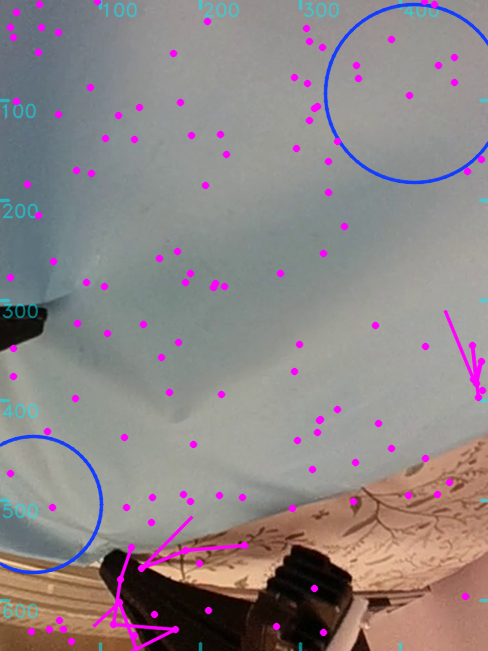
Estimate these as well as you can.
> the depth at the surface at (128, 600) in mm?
185 millimetres.
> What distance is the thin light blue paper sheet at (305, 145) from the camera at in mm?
84 millimetres.
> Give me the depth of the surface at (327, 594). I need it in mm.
119 millimetres.
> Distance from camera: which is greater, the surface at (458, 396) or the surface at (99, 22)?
The surface at (458, 396).
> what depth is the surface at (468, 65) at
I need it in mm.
76 millimetres.
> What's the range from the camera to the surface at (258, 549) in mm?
241 millimetres.
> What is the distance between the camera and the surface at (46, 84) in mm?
63 millimetres.
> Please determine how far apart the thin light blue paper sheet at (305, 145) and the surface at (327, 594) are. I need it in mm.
120 millimetres.
